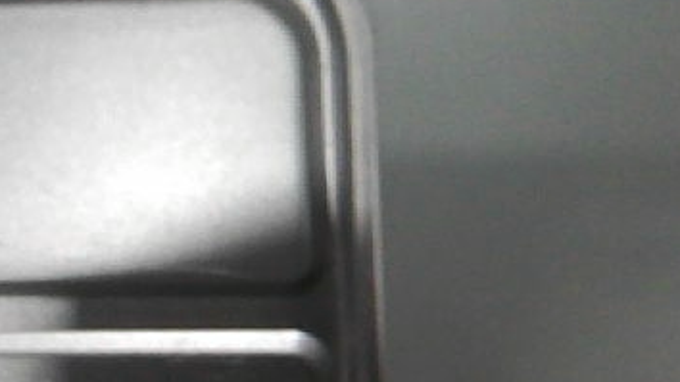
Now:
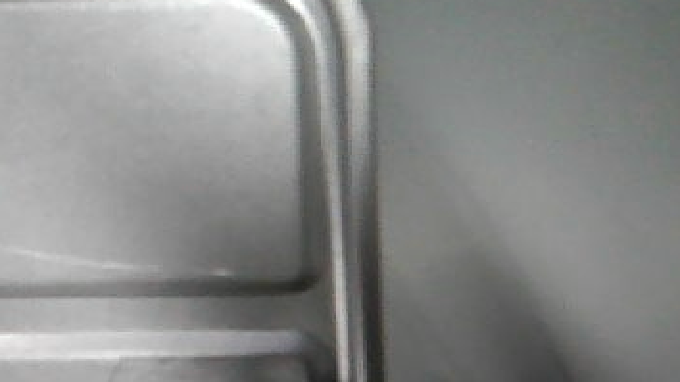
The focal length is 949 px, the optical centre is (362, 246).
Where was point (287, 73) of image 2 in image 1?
[290, 74]
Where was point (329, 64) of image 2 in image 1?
[332, 64]
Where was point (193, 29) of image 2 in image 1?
[198, 24]
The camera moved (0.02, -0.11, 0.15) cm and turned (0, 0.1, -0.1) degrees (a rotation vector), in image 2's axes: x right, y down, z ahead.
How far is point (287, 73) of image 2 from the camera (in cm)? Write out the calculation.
Same point in image 1: (290, 74)
Lens distortion: small
Without the rotation = (290, 74) rotated by (0, -0.1, 0.1) degrees = (289, 74)
Shift in x = 289 - 287 = 2 px, too small to triangulate
Depth ≈ 11.8 cm
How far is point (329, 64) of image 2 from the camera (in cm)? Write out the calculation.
Same point in image 1: (332, 64)
Lens distortion: small
Without the rotation = (332, 64) rotated by (0, -0.1, 0.1) degrees = (331, 64)
Shift in x = 331 - 329 = 2 px, too small to triangulate
Depth ≈ 11.2 cm
